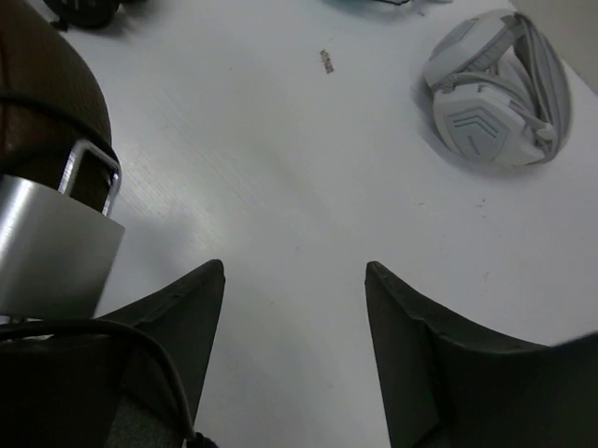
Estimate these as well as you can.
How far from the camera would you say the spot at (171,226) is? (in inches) 14
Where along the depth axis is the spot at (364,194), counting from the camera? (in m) 0.42
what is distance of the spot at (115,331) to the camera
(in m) 0.08
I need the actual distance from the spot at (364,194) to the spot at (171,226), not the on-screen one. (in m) 0.21
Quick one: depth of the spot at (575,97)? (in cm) 54
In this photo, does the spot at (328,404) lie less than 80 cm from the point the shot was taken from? Yes
